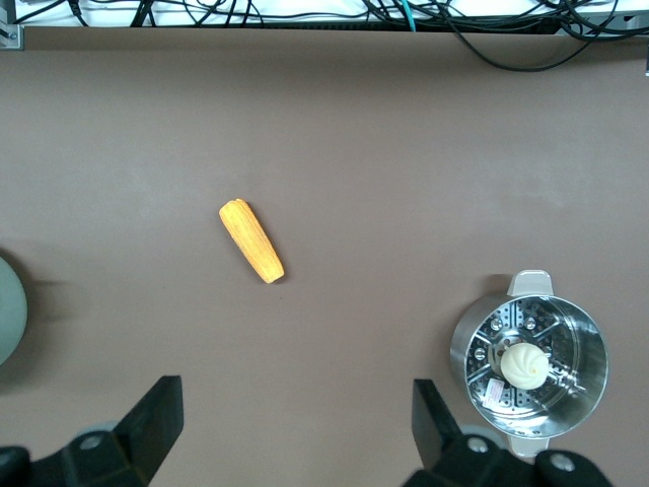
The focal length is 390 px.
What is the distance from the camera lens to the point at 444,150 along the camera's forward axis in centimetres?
69.7

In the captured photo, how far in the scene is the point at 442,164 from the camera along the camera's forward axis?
698mm

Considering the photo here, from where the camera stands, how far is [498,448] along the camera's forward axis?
0.341 ft

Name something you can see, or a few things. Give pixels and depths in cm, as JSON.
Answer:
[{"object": "steel steamer pot", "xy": [568, 380], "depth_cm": 68.8}]

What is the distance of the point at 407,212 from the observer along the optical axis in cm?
70.0

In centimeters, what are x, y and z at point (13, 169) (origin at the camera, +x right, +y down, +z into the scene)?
(-56.0, -13.4, 69.5)

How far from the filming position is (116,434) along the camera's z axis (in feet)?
0.37

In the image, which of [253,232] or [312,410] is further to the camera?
[312,410]

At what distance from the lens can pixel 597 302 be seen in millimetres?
706

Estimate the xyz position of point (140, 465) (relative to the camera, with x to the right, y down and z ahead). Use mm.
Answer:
(-55, 65, 115)

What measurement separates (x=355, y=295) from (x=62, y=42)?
0.69 m

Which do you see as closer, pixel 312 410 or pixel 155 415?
pixel 155 415

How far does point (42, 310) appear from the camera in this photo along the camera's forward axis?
70.3 cm

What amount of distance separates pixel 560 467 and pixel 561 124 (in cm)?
75.4

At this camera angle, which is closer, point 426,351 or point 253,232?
point 253,232

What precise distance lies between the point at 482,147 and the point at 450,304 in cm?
28.7

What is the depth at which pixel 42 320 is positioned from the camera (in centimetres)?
70.3

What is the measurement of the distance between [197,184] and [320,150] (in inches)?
8.98
